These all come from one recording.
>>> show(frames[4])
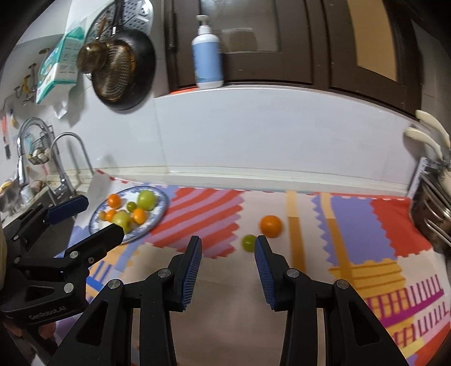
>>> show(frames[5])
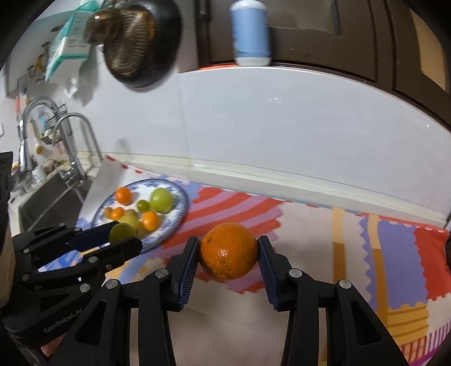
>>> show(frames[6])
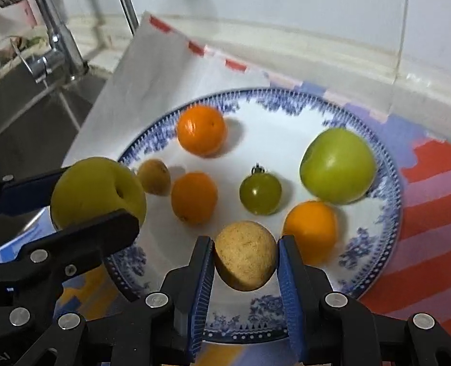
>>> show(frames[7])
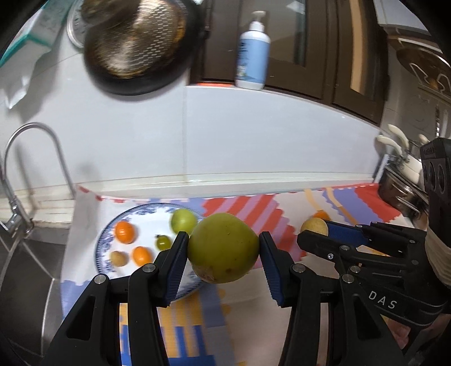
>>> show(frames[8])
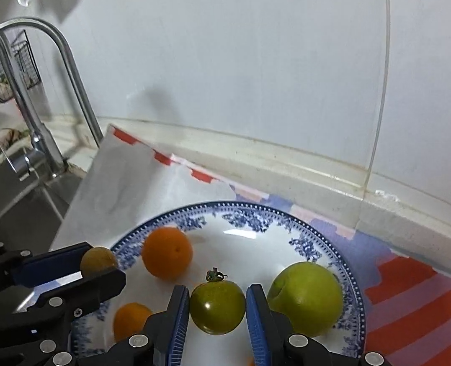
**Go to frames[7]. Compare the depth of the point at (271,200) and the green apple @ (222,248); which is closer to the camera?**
The closer one is the green apple @ (222,248).

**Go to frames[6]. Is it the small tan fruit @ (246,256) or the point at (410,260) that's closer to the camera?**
The small tan fruit @ (246,256), by the look of it.

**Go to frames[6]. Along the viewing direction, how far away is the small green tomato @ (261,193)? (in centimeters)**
Depth: 18.3 cm.

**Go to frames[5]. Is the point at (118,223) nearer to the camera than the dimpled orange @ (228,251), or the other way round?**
The dimpled orange @ (228,251).

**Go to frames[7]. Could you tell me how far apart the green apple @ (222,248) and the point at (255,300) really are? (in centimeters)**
Looks like 17.1 cm.

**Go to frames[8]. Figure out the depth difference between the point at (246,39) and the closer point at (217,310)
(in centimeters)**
It's 7.5 cm farther away.

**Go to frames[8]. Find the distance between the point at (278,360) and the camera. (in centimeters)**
Somewhere near 6.6 cm.

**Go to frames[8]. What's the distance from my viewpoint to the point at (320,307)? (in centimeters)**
It's roughly 12.4 cm from the lens.

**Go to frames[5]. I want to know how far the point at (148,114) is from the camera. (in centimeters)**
Depth: 33.4 cm.

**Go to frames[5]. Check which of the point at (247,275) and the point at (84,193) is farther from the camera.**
The point at (84,193) is the farther one.

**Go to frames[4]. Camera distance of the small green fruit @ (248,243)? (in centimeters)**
I'd say 27.3 cm.

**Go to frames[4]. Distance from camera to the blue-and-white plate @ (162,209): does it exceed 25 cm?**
Yes.

